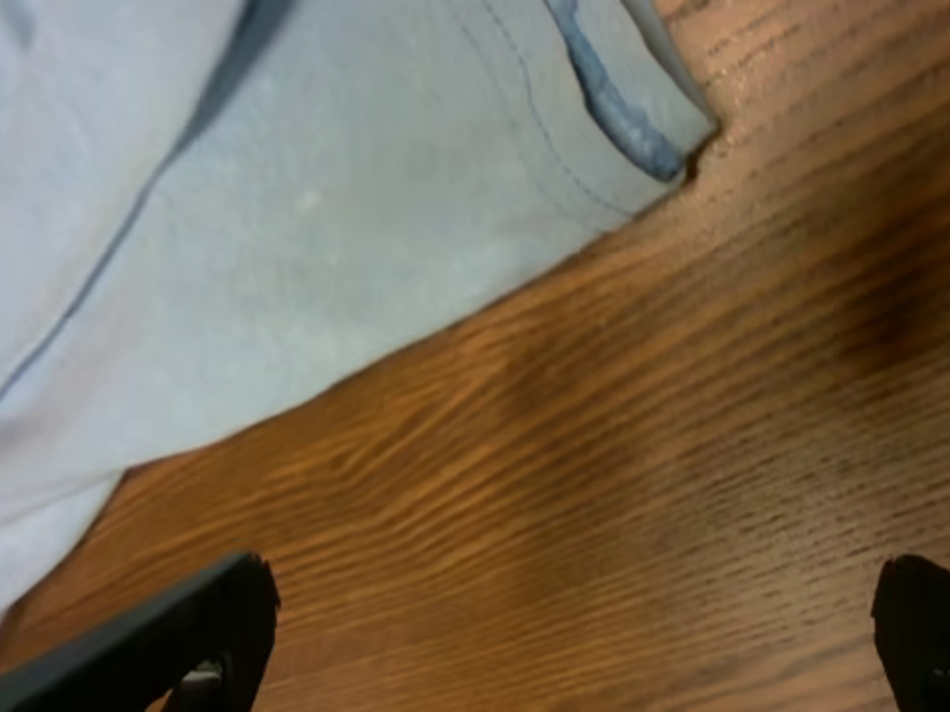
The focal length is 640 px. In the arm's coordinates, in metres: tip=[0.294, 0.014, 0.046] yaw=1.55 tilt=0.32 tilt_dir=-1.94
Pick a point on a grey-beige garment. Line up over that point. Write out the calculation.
Grey-beige garment: pixel (190, 269)
Where the gripper would land: (648, 432)
Error right in the image: about -0.128 m
Error up in the image: about 0.029 m
Image right, in the arm's axes = (cos(yaw), sin(yaw)) = (cos(1.55), sin(1.55)) = (0.021, 1.000)
Image up, in the arm's axes = (-sin(yaw), cos(yaw)) = (-1.000, 0.021)
Move = error right * image right + error up * image up = -0.128 * (0.021, 1.000) + 0.029 * (-1.000, 0.021) = (-0.032, -0.127) m
New position = tip + move = (0.294, 0.014) + (-0.032, -0.127) = (0.262, -0.113) m
Distance to move = sqrt((-0.032)^2 + (-0.127)^2) = 0.131 m
Already lined up (within 0.02 m)? 0.131 >= 0.02, so no
